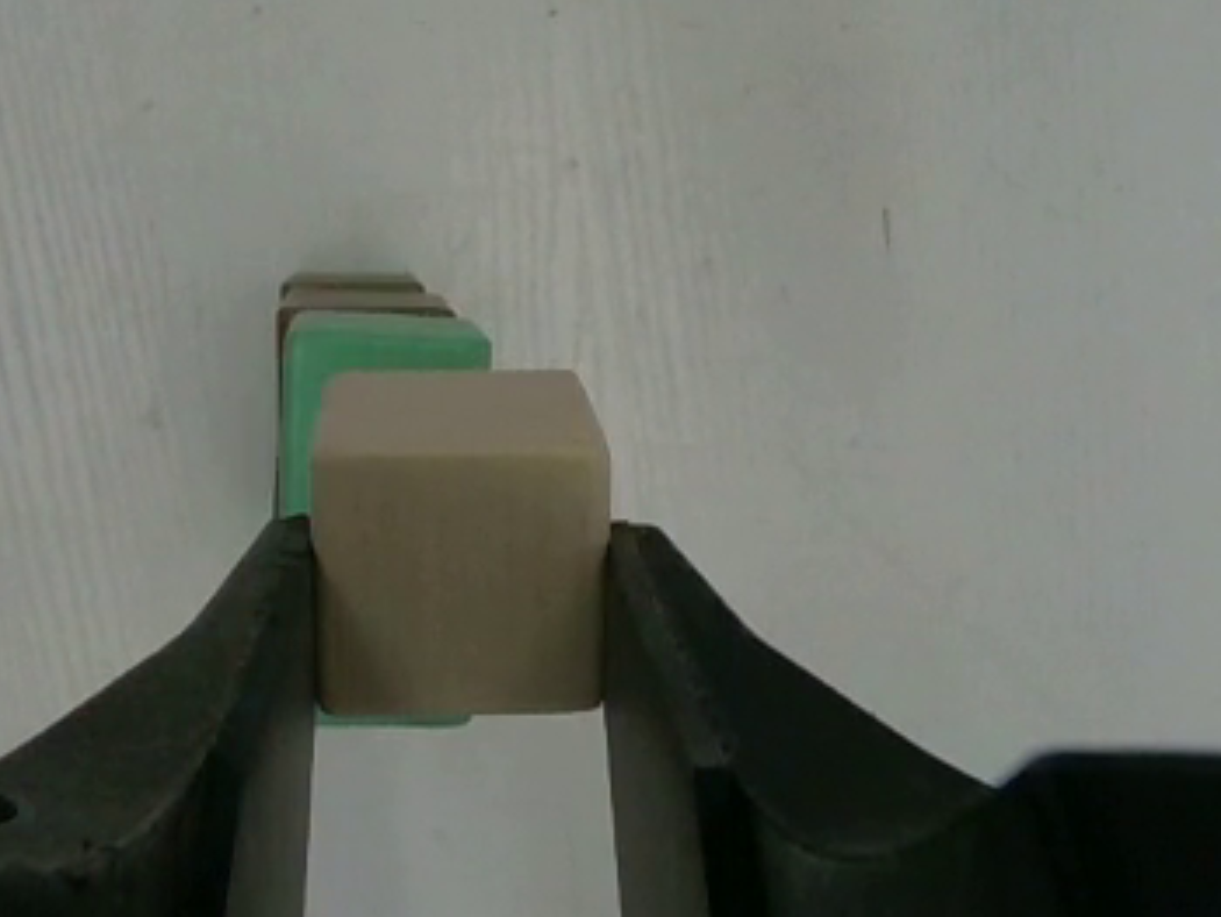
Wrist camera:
**Teleop here, how wide is the brown block at pixel (455, 479) so I can set the jaws (mm)? Answer in a sentence.**
The real-world width of the brown block at pixel (455, 479) is close to 29 millimeters.

**Camera distance of the brown block at pixel (455, 479) (mm)? Answer in a sentence.**
The camera depth at the brown block at pixel (455, 479) is 134 millimeters.

